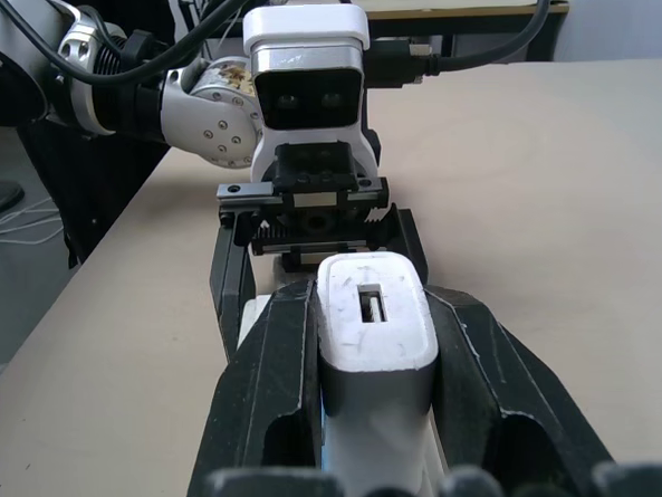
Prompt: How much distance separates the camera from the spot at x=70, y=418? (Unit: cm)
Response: 17.3 cm

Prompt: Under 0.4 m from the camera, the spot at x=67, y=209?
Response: Nope

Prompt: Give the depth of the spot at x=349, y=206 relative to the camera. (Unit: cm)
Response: 19.0 cm

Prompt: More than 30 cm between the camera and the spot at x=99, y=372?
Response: Nope

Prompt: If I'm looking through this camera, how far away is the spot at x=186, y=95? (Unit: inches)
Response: 10.5 in

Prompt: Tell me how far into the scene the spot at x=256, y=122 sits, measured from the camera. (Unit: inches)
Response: 10.5 in

